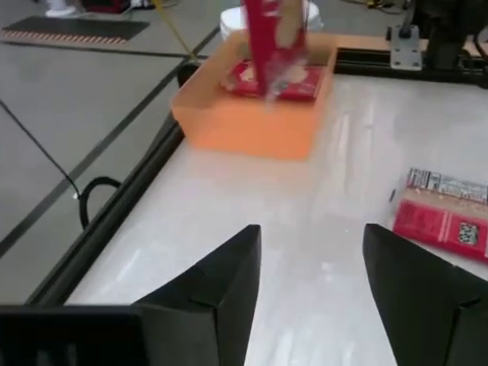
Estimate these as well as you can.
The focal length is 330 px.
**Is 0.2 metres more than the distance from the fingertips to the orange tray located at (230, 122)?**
No.

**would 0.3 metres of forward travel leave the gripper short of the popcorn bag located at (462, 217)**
No.

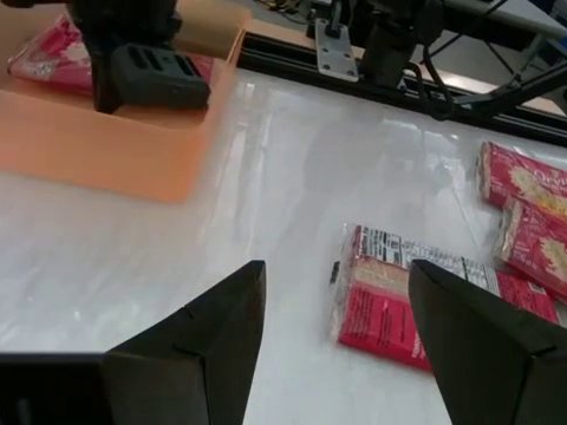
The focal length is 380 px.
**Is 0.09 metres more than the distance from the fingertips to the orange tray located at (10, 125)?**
No.

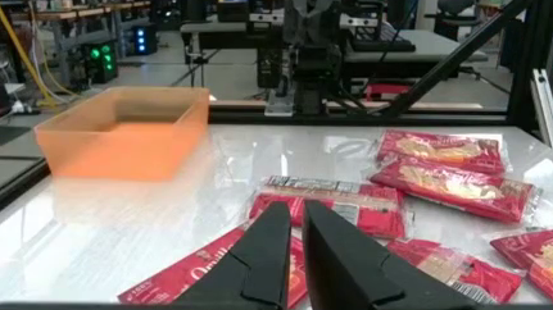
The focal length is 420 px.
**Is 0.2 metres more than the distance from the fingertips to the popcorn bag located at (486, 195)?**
No.

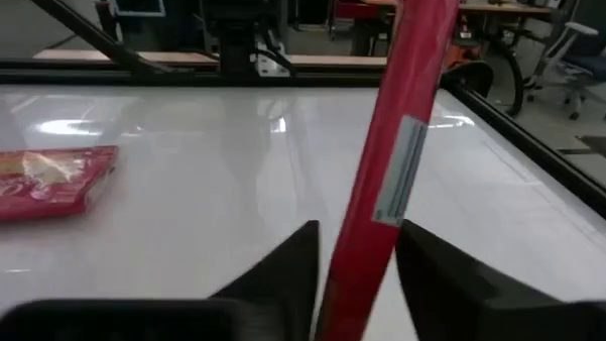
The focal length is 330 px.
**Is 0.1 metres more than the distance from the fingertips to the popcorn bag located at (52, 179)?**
No.

